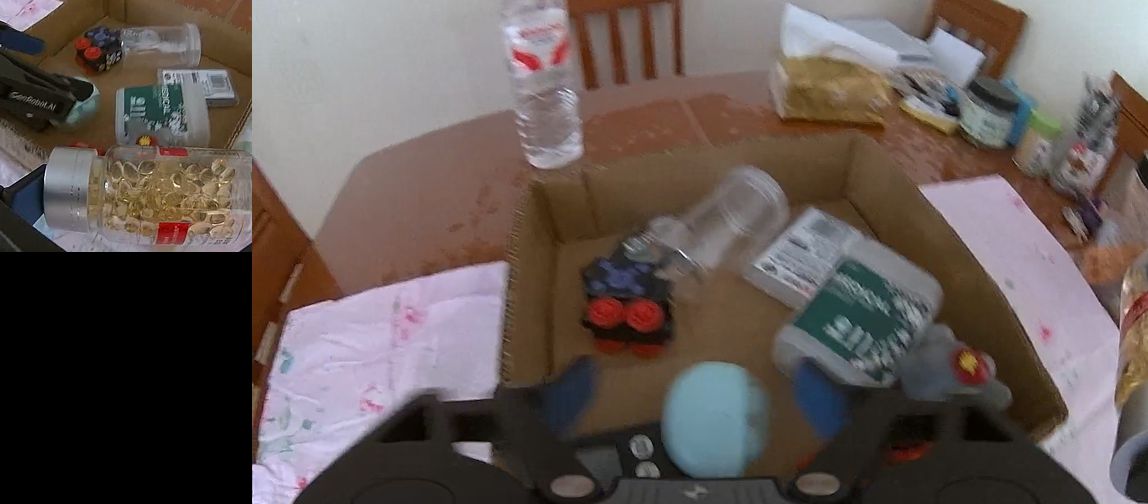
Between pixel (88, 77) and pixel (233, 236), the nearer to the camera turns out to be pixel (233, 236).
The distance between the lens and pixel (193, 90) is 29.3 cm.
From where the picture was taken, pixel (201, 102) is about 28.4 cm away.
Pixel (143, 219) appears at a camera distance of 11.4 cm.
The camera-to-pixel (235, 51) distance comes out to 36.2 cm.
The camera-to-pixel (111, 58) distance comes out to 36.5 cm.
